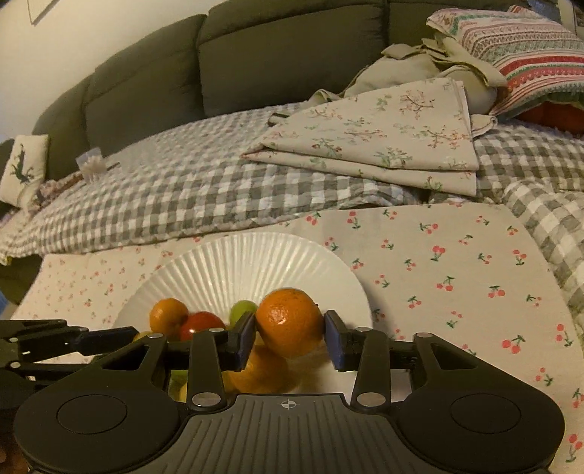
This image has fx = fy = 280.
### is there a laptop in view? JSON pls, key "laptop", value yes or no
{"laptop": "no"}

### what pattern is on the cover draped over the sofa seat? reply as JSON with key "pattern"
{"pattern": "checkered"}

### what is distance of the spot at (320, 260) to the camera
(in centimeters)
21.7

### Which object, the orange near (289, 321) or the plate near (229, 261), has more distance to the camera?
plate

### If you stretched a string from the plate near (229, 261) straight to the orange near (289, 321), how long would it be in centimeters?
14.7

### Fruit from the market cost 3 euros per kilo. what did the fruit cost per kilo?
3 euros

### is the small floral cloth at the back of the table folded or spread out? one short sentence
The small floral cloth is folded.

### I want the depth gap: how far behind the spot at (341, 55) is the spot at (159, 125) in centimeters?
20.5

